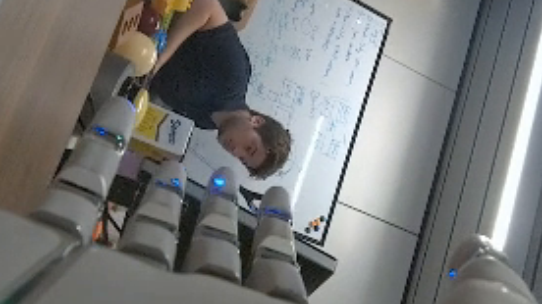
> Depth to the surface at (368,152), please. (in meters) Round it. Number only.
2.4
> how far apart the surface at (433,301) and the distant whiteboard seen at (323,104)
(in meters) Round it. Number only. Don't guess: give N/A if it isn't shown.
1.1
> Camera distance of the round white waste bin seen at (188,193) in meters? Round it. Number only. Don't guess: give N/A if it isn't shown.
N/A
